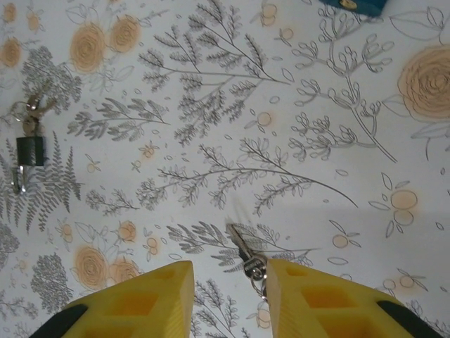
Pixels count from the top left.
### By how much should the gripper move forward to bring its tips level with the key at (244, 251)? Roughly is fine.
roughly 3 inches

